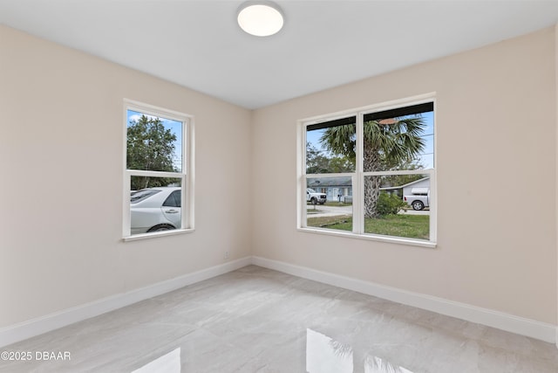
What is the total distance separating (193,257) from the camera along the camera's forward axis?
3627 mm

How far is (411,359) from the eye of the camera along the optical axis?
1993 millimetres

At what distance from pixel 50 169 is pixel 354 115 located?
11.1 feet

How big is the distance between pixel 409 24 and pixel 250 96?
2235 mm

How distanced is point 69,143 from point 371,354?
3265mm

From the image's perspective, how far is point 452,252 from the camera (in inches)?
105

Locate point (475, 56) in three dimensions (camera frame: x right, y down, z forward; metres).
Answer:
(1.90, -1.26, 2.56)

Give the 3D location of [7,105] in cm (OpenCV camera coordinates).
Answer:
(-227, -68, 221)

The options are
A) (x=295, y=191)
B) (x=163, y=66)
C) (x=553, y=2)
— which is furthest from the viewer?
(x=295, y=191)

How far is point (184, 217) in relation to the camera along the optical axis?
3.65 metres

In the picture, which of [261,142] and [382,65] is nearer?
[382,65]

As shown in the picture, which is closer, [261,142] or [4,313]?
[4,313]

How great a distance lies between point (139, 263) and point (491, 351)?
3444 mm

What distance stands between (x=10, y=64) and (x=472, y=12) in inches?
149

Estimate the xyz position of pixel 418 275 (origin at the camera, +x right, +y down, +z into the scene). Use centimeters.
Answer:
(151, 96, 287)

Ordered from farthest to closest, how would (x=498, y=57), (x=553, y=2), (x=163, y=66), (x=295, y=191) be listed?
1. (x=295, y=191)
2. (x=163, y=66)
3. (x=498, y=57)
4. (x=553, y=2)

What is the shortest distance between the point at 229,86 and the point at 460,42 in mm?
2542

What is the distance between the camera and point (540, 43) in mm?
2264

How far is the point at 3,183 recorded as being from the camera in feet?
7.16

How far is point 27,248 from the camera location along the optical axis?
2297 mm

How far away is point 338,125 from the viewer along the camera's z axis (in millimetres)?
3705

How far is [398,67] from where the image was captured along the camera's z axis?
2.95m
